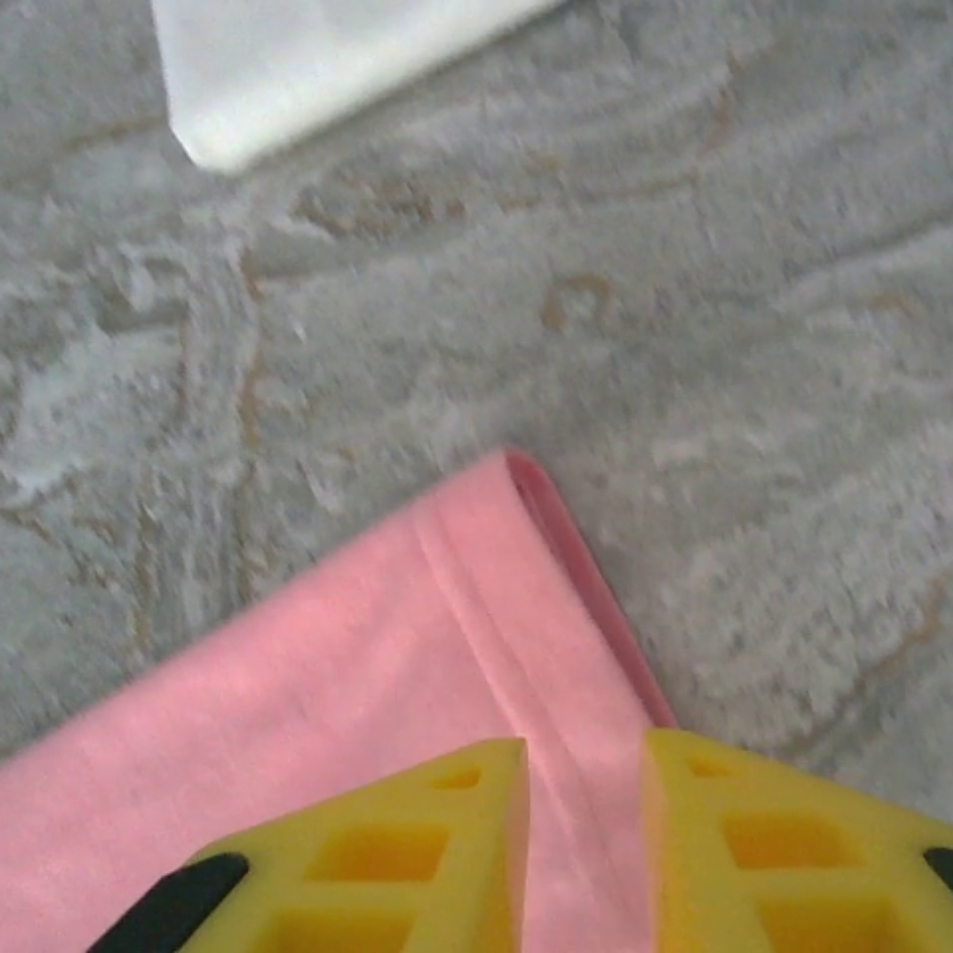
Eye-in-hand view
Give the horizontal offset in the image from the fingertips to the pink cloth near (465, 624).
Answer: Left: 2.2 centimetres
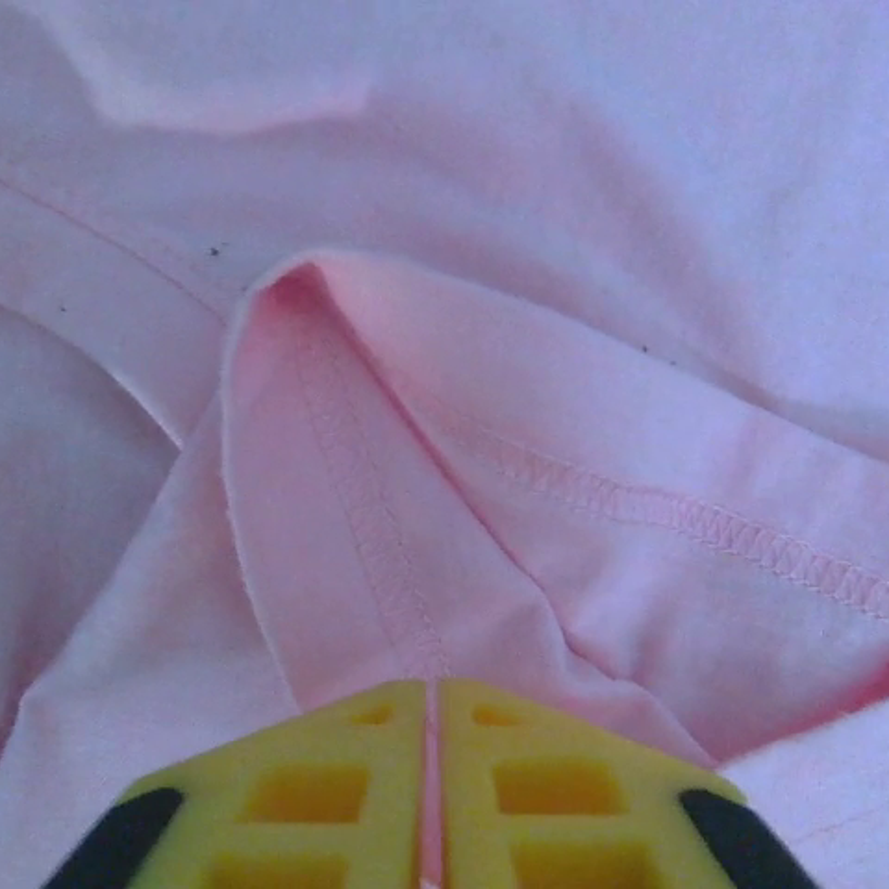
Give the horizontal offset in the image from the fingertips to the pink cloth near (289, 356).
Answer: Left: 2.0 centimetres
